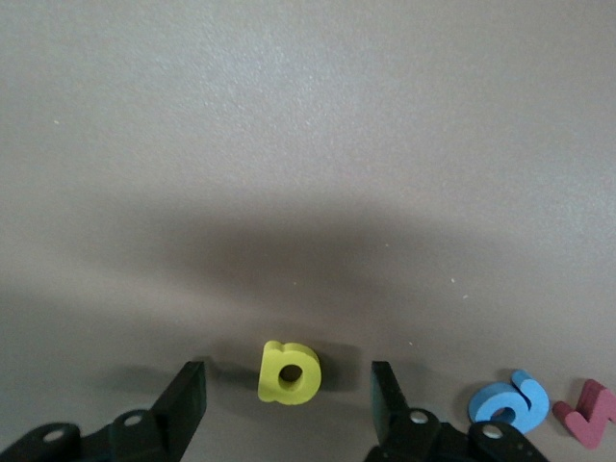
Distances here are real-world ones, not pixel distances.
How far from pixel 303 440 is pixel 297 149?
126mm

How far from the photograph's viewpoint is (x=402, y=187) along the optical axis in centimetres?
14.7

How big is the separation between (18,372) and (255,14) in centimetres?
17.1

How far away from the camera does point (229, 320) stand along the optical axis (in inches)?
6.04

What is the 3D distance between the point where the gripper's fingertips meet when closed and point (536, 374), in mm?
111

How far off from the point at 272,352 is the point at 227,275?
3.6 cm

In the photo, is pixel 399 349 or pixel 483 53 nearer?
pixel 483 53

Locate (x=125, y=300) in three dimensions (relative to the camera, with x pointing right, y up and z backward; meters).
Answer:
(-0.075, -0.026, -0.150)

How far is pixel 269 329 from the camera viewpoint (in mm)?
155

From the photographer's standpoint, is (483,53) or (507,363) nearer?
(483,53)

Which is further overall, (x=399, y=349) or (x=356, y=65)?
(x=399, y=349)

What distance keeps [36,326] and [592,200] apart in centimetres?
23.3

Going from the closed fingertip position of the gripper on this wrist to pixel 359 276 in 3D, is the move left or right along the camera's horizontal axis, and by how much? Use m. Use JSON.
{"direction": "right", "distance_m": 0.030}

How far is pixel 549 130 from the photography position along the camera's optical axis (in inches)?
5.73

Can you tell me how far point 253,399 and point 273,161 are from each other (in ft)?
0.33

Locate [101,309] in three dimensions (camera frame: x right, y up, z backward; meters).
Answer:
(-0.085, -0.030, -0.150)

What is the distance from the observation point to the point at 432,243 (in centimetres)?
15.2

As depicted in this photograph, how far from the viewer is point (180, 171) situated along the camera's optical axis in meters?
0.14

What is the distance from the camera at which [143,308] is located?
0.494 ft

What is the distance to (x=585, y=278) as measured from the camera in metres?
0.16

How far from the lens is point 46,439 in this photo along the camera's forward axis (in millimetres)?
99

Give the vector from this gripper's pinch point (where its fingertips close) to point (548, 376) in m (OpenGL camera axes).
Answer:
(0.116, -0.001, -0.001)

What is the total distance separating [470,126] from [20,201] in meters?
0.17

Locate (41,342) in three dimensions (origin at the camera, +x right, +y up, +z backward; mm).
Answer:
(-110, -44, -151)

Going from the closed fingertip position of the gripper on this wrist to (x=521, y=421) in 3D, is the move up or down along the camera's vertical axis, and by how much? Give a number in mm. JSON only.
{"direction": "down", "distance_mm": 18}
